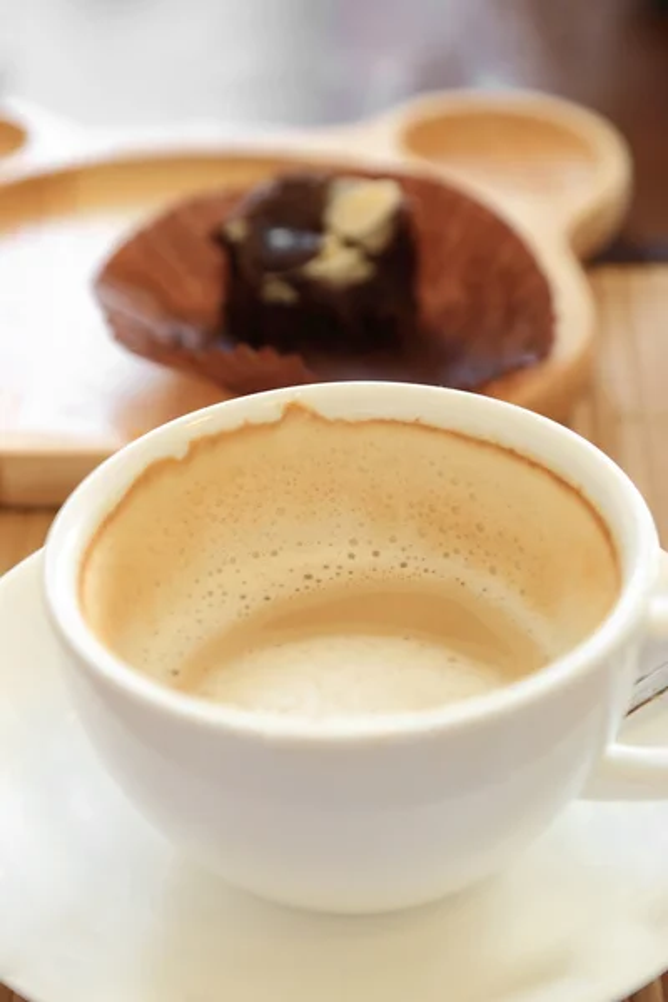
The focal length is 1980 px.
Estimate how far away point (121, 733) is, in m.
0.287
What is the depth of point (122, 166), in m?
0.536
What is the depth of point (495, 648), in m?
0.329
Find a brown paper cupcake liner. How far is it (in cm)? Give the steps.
Pixel: (453, 298)
Endpoints: (99, 298), (550, 301)
Span in the image = √((550 − 99)² + (301 − 298)²) = 451 px
Real span ≈ 10.5 cm
Distance from the camera = focal length × real span / span in the image = 1980 × 10.5 / 451 = 46.1 cm
